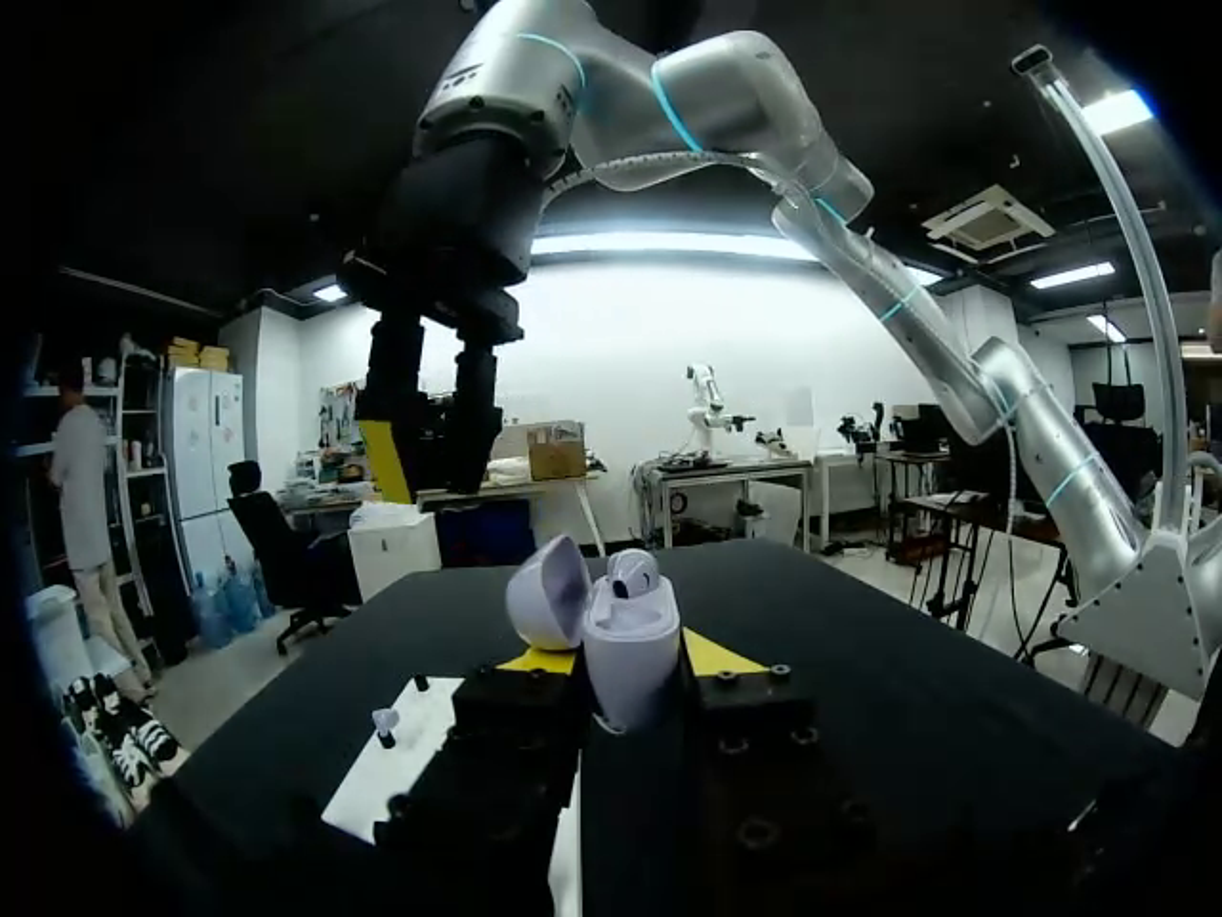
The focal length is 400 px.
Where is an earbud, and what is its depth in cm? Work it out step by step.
Position in the image: (631, 568)
Endpoints: (608, 574), (657, 574)
Size in the image = 657 − 608 = 49 px
Physical size ≈ 1.4 cm
Depth = focal length × physical size ÷ size in the image = 400 × 1.4 ÷ 49 = 11.4 cm
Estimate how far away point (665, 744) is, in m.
0.230
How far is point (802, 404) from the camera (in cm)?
279.2
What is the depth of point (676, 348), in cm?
308.1
